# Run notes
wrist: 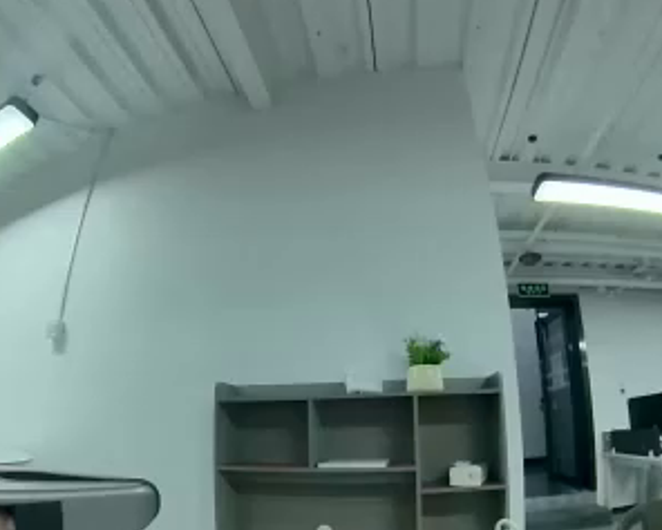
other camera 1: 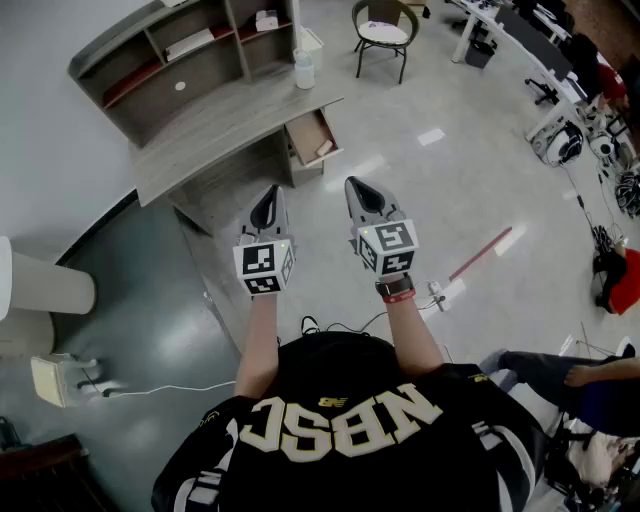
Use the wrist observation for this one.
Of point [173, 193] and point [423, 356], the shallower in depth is point [423, 356].
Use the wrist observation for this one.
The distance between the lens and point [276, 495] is 2.9 ft.
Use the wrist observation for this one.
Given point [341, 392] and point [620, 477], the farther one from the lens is point [620, 477].
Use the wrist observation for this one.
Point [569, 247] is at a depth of 8.8 ft.
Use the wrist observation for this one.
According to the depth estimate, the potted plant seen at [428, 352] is 2.9 ft from the camera.
